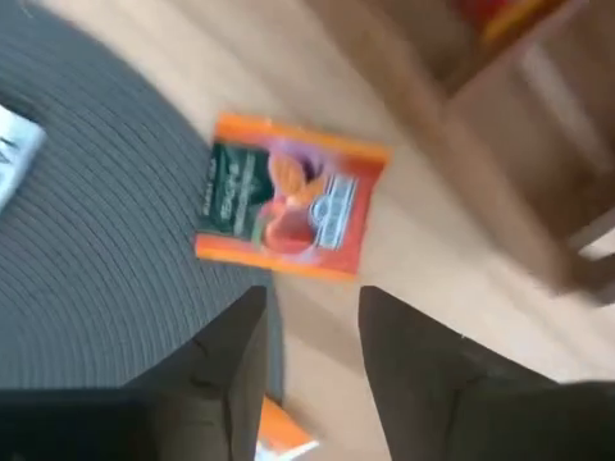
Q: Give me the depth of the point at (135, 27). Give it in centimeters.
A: 16.8
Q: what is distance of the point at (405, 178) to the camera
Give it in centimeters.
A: 19.1
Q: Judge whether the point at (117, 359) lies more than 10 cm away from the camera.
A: Yep.
